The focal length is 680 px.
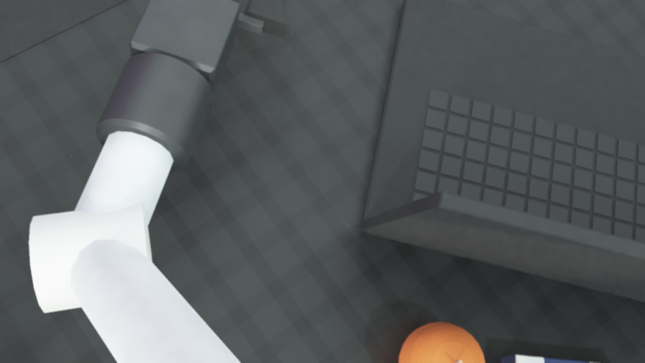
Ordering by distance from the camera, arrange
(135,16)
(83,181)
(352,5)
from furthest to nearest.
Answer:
(352,5) > (135,16) > (83,181)

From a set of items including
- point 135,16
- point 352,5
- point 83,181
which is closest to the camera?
point 83,181

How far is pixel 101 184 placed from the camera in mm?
374

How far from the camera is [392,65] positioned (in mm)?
575

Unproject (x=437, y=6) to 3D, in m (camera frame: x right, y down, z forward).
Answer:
(0.102, -0.155, 0.600)

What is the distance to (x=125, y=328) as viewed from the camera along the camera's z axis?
0.981ft

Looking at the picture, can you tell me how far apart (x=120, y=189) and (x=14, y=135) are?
7.39 inches

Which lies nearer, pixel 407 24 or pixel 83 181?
pixel 83 181

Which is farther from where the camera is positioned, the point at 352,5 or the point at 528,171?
the point at 352,5

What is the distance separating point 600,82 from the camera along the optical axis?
0.604m

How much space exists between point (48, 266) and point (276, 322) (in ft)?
0.645

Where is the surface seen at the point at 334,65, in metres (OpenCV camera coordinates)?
(0.010, -0.099, 0.577)

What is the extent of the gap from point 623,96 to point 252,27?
1.138ft

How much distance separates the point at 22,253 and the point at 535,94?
1.417 feet

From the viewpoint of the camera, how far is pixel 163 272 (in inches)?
19.56

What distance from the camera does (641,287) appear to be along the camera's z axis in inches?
18.12

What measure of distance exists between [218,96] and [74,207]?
0.465 ft

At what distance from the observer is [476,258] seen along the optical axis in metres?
0.527

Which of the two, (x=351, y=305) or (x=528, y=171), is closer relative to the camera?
(x=351, y=305)

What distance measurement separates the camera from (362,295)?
1.695 ft

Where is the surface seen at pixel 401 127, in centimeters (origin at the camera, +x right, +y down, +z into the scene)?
(6.5, -4.4, 55.5)

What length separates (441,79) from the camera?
22.70 inches

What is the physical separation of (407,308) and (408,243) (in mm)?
51
